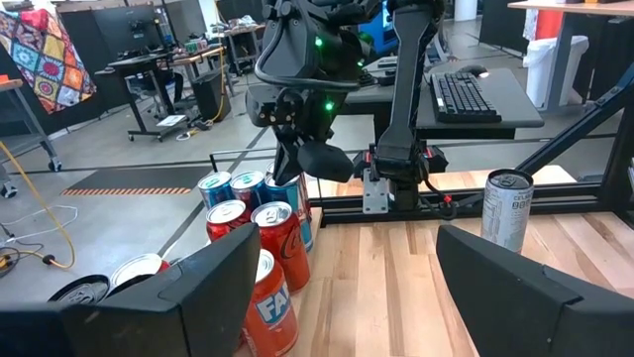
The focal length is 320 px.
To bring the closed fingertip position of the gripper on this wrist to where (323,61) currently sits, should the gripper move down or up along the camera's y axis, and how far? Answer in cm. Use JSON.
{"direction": "up", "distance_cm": 13.7}

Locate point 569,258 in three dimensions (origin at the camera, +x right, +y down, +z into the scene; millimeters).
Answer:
(385, 119, 491)

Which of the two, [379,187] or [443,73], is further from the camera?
[443,73]

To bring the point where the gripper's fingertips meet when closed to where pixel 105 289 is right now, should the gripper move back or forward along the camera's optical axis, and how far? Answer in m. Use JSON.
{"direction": "forward", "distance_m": 0.184}

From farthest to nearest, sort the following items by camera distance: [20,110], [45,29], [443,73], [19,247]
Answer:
[45,29] → [20,110] → [19,247] → [443,73]

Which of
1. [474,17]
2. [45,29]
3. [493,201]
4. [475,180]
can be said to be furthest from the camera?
[474,17]

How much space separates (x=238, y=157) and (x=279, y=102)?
9.934ft

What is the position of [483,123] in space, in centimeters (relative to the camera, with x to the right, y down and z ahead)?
(42.6, -15.1, 83.0)

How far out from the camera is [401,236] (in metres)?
0.593

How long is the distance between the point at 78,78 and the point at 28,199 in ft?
9.198

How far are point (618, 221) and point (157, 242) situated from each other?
2.322 metres

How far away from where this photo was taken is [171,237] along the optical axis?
220.5 cm

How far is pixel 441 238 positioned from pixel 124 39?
4.521 meters

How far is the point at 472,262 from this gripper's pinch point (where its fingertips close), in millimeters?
39

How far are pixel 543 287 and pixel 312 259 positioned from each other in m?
0.527

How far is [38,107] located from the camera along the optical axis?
4.607 m

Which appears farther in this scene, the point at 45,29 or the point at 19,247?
the point at 45,29

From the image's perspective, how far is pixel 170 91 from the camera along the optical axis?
15.660 ft

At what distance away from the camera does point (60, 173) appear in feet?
11.642

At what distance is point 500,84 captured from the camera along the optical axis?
1059 mm

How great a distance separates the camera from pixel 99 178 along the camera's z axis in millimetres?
3257

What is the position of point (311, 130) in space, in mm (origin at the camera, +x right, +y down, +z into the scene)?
(-10, -62, 390)

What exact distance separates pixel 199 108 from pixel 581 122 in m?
4.430

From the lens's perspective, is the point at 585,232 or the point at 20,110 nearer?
the point at 585,232

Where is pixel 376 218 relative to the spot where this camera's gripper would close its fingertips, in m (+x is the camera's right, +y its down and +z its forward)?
(0.103, 0.055, 0.528)

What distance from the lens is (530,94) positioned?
3.145m

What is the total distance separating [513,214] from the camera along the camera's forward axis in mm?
423
